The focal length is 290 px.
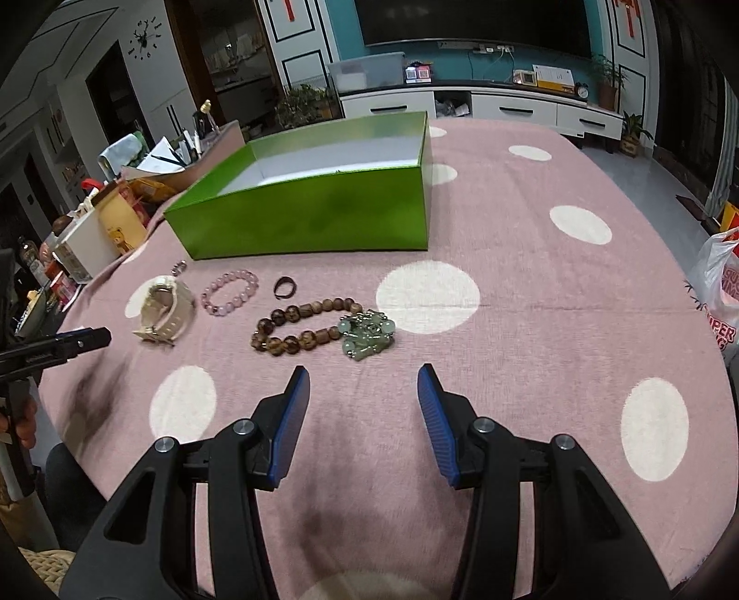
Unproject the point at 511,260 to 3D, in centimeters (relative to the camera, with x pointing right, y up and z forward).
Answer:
(11.4, 3.1, 20.1)

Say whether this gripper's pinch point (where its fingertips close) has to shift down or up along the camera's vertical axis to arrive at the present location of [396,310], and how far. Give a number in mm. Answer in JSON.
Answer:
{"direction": "up", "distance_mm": 29}

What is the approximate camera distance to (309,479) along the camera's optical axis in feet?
0.411

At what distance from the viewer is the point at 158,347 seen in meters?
0.212

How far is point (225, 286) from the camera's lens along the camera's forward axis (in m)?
0.248

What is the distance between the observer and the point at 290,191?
0.668 ft

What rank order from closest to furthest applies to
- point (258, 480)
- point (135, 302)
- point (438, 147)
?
point (258, 480), point (135, 302), point (438, 147)

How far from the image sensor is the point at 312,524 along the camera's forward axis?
0.354 feet

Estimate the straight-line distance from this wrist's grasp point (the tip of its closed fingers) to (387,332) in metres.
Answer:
0.042

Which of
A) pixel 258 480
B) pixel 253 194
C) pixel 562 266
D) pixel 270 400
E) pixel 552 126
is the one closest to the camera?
pixel 258 480

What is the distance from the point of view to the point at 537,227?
0.728 feet

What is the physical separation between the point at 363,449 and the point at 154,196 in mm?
622

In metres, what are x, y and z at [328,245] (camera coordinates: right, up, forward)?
(-0.032, 0.046, 0.241)

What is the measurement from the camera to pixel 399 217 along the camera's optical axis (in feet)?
0.672

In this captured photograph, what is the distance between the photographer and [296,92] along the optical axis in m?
1.570

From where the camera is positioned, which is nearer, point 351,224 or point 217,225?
point 351,224

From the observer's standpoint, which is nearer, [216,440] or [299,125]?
[216,440]

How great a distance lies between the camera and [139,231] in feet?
1.286

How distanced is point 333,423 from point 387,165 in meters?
0.332

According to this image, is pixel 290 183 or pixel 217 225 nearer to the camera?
pixel 290 183

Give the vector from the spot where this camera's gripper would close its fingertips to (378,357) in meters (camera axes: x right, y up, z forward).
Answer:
(0.007, 0.002, 0.040)

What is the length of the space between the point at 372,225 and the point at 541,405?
0.564ft

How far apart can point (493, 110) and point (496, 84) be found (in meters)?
0.199

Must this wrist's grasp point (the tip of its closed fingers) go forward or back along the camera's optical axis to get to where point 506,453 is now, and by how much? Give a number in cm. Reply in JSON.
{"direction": "back", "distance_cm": 6.7}

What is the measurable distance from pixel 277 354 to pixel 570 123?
2.146 metres

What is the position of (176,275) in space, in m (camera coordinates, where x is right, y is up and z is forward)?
(-0.227, 0.029, 0.287)

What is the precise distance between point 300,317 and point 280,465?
0.142 m
